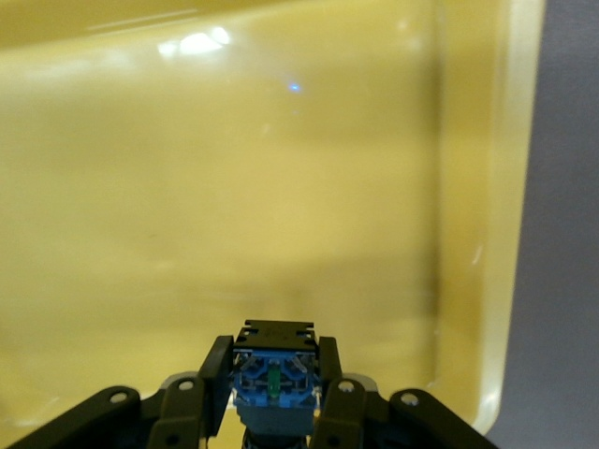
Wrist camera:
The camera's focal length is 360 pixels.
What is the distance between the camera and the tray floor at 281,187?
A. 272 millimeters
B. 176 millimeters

B

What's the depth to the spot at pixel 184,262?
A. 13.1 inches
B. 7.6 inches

B

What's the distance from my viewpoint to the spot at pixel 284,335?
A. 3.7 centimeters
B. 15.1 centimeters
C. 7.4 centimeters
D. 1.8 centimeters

B

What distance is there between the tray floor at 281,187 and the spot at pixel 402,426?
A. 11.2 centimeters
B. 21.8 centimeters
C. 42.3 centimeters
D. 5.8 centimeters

A

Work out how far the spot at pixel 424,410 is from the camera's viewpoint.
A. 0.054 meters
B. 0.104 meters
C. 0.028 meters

B

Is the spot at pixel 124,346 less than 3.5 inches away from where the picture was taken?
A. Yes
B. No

B

